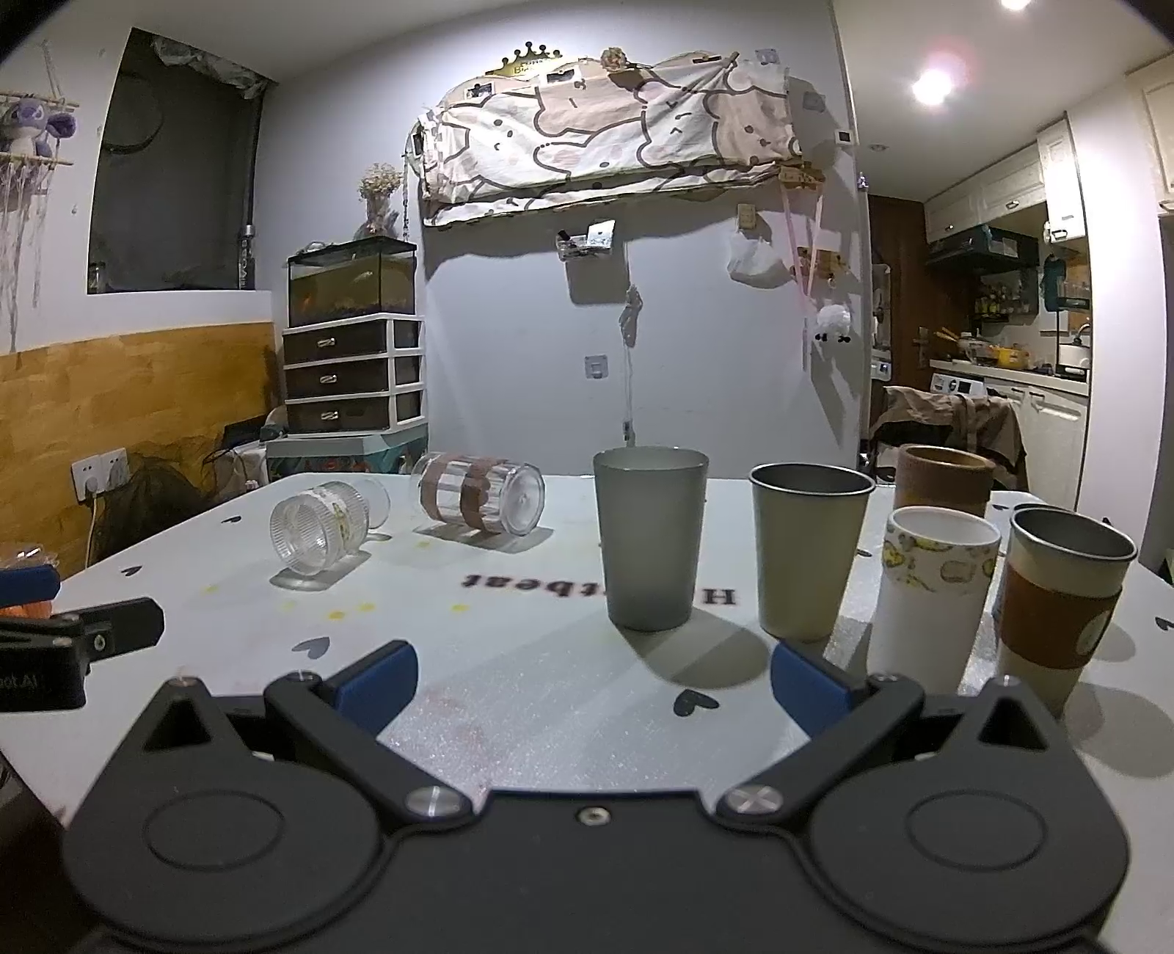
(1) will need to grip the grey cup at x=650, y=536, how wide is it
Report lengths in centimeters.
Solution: Probably around 6.6 cm.
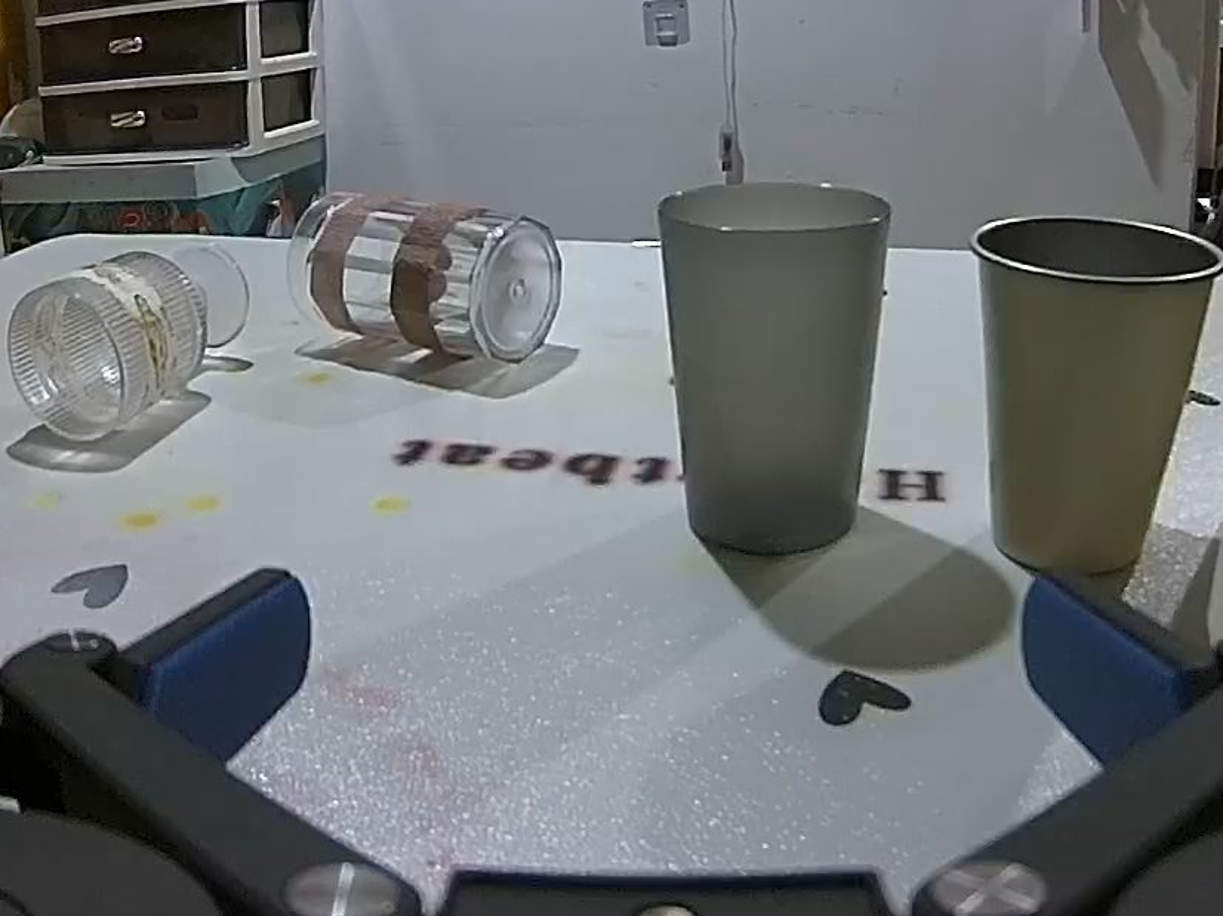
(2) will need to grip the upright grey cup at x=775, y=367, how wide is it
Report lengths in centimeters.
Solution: Probably around 6.6 cm.
